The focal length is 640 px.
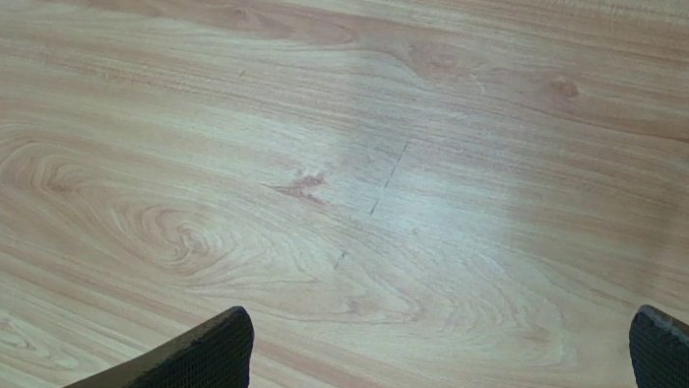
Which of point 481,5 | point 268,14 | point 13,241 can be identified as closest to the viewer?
point 481,5

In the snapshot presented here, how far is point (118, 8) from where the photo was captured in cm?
29.9

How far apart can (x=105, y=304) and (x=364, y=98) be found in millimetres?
174

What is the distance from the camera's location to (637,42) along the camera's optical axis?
19.9 centimetres

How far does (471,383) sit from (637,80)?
0.129m

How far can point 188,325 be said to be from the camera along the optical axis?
1.006 ft

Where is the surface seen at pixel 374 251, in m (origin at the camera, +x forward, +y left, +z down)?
(0.255, -0.013, 0.023)

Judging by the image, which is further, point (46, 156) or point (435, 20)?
point (46, 156)

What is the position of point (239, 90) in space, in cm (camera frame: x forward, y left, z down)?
(27.5, 4.1, -4.2)

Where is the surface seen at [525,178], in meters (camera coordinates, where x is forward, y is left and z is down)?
(0.222, -0.065, -0.006)

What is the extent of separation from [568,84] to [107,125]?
208mm

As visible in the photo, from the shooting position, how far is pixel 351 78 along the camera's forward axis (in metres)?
0.250

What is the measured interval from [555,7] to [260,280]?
0.164 metres

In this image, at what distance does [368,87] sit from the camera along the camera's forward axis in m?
0.247

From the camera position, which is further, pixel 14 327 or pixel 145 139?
pixel 14 327

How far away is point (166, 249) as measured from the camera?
0.306m

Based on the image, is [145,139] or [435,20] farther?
[145,139]

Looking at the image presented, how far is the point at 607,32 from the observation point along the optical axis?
0.667 ft

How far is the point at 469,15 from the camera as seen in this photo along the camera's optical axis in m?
0.225

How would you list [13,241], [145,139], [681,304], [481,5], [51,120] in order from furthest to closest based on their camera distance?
[13,241]
[51,120]
[145,139]
[481,5]
[681,304]

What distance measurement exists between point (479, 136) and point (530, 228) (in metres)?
0.038

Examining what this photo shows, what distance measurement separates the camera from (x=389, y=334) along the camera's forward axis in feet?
0.842

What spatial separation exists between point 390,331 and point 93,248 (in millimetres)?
158
